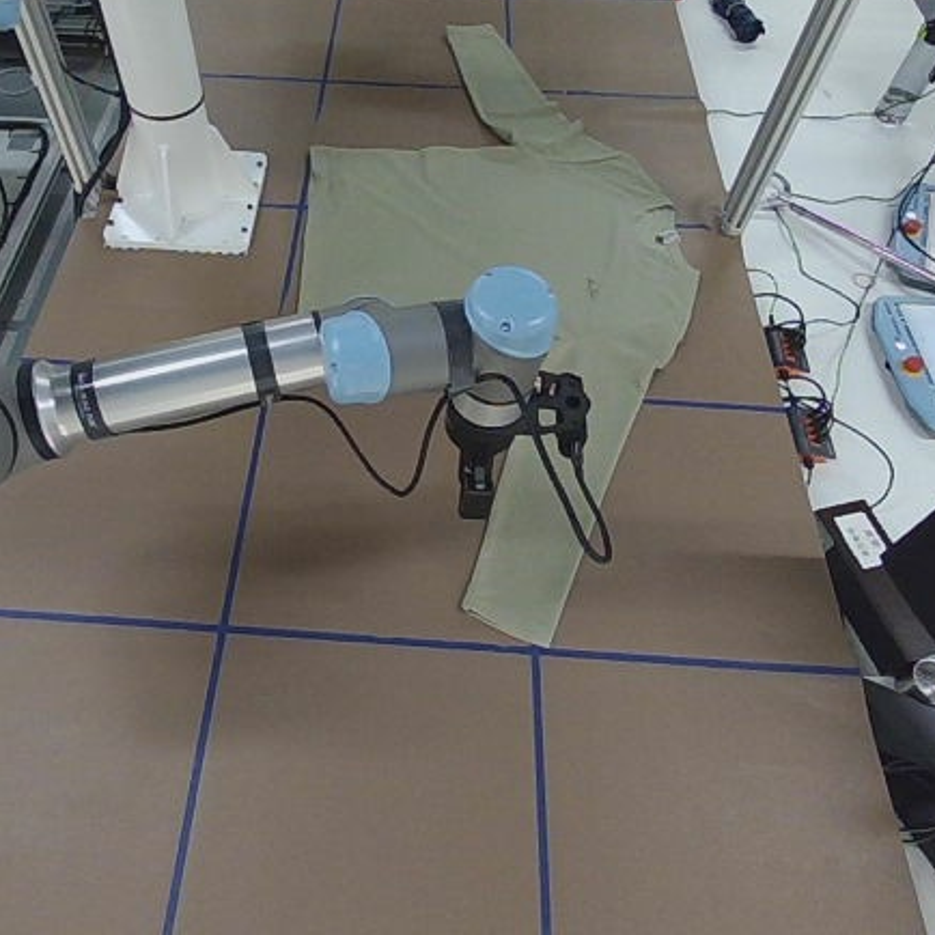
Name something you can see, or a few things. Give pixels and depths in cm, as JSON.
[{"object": "clear water bottle", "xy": [916, 72], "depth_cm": 183.4}, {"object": "folded dark blue umbrella", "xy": [737, 14], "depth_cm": 199.4}]
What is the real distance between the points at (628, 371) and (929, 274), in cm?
69.3
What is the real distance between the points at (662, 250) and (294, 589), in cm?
87.7
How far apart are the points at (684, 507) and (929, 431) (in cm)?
51.2
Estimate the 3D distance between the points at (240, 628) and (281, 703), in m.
0.111
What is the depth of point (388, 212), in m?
1.465
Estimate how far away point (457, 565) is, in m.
1.072
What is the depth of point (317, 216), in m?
1.452
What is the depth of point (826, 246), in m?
1.572
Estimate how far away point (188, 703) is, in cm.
96.9
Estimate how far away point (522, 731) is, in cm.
95.2
